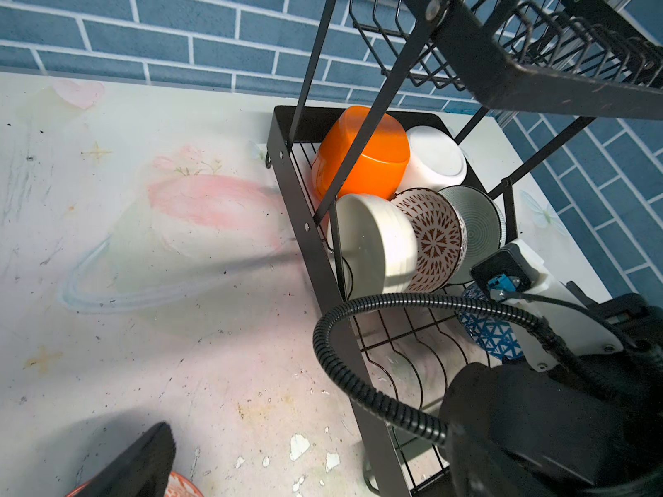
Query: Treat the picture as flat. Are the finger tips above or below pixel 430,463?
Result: The finger tips appear above pixel 430,463 in the picture.
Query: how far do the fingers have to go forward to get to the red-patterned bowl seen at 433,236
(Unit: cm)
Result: About 21.6 cm.
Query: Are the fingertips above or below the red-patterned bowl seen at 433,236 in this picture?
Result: In the picture, the fingertips are below the red-patterned bowl seen at 433,236.
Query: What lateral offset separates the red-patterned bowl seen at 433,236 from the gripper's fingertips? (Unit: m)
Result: My estimate is 0.133 m right.
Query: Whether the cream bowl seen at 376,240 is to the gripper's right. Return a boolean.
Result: True
